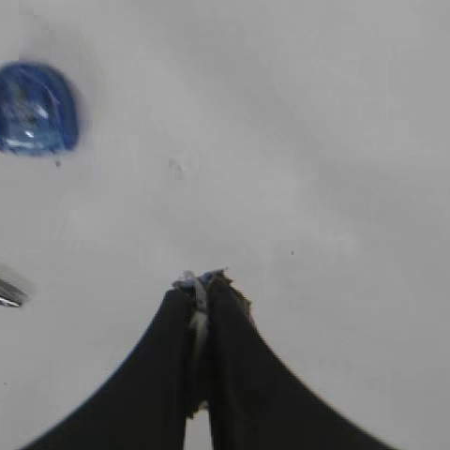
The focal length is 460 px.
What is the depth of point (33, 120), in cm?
20.7
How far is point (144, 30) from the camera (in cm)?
20.9
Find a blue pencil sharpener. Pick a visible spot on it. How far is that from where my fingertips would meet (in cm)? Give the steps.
Where the fingertips would meet: at (196, 303), depth ≈ 12.1 cm
Blue pencil sharpener: at (31, 105), depth ≈ 20.4 cm
Ahead = object depth − fingertip depth = 20.4 − 12.1 = 8.3 cm
Right of the fingertips ≈ -7.3 cm
Down from the fingertips ≈ -7.0 cm
Distance = √(ahead² + right² + down²) = √(8.3² + (-7.3)² + (-7.0)²) = 13.1 cm
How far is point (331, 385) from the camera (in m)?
0.259
